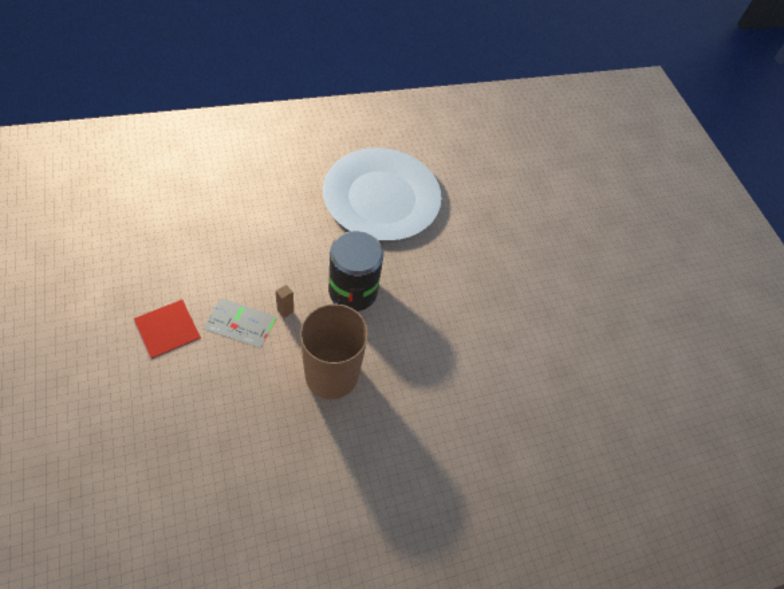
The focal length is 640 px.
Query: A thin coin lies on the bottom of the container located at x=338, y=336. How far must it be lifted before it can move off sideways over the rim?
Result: 5in
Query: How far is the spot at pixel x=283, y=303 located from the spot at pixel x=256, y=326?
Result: 2in
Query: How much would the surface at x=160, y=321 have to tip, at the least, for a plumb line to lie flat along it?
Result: 90 deg
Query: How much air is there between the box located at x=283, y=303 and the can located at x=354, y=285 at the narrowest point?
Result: 2in
